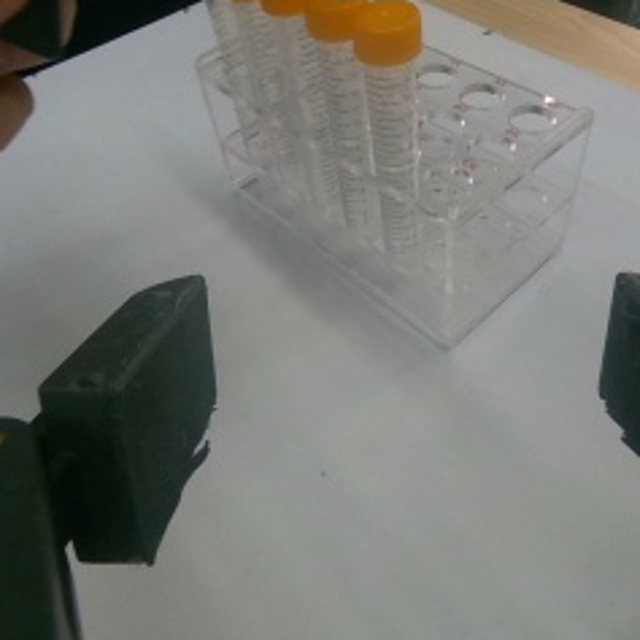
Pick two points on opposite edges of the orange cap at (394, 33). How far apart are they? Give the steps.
Actual size ≈ 1.9 cm
Edge pixels: (355, 33), (419, 33)
Size in pixels = 419 - 355 = 64 px
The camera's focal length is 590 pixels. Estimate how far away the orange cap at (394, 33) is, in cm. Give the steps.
Distance = focal length · actual size / size in pixels = 590 · 1.9 / 64 = 17.5 cm
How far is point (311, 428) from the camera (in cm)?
22.7
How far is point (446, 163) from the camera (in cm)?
20.9
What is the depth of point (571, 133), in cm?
21.2
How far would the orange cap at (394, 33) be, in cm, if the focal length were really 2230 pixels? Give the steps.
Distance = focal length · actual size / size in pixels = 2230 · 1.9 / 64 = 66.2 cm
